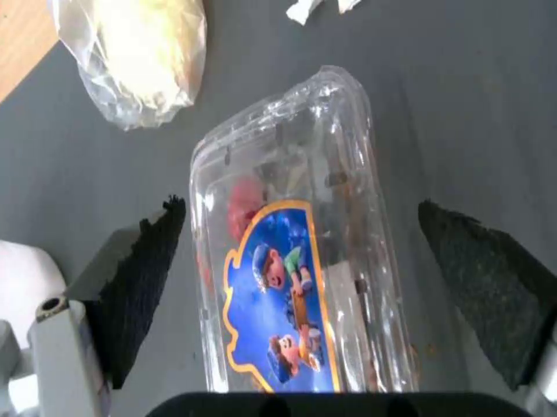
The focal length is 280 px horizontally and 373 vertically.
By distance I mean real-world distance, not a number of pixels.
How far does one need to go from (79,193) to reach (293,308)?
0.251 metres

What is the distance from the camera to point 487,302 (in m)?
0.084

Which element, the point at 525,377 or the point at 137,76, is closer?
the point at 525,377

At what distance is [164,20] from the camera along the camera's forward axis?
0.175 m

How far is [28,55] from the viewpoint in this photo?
0.351 m

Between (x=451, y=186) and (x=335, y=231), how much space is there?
0.212 ft

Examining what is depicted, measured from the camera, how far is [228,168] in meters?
0.143

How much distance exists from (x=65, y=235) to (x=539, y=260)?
35.6 centimetres

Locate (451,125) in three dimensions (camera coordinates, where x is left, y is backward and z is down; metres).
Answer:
(-0.083, -0.135, -0.030)

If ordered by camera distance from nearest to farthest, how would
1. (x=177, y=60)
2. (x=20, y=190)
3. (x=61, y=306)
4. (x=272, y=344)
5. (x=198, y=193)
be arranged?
1. (x=61, y=306)
2. (x=272, y=344)
3. (x=198, y=193)
4. (x=177, y=60)
5. (x=20, y=190)

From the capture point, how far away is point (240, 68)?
7.56 inches

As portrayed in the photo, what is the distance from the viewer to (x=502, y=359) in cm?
7.9

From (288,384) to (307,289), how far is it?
0.106 feet

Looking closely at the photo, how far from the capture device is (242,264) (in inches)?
5.12

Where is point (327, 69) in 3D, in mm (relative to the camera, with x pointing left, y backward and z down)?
(-28, -164, -61)

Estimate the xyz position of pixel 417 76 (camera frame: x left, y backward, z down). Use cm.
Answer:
(-7.1, -14.3, -5.1)

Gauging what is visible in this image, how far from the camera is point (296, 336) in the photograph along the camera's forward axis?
116 millimetres

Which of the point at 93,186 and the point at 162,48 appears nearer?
the point at 162,48

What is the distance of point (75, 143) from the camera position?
278mm

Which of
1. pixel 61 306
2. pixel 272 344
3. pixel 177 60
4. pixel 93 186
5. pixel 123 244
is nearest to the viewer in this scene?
pixel 61 306

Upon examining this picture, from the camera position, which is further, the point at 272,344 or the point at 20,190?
the point at 20,190

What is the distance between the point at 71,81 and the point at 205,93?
18.9 centimetres
